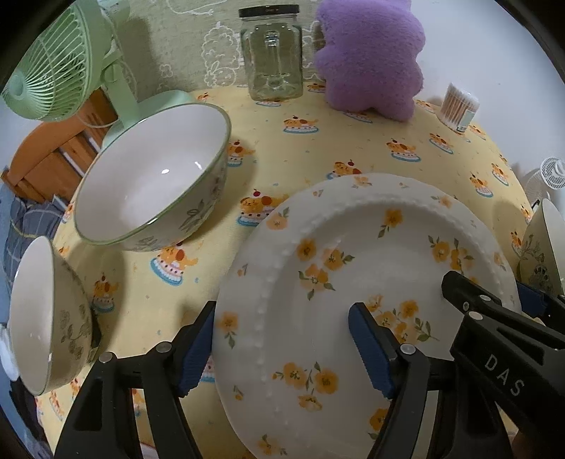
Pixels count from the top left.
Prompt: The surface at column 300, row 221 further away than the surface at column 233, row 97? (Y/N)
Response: N.

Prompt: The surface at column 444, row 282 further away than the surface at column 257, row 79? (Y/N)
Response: N.

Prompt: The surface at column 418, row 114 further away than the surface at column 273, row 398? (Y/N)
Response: Y.

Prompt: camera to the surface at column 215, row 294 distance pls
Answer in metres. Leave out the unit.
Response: 0.141

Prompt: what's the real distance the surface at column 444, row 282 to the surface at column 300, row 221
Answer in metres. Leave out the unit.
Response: 0.105

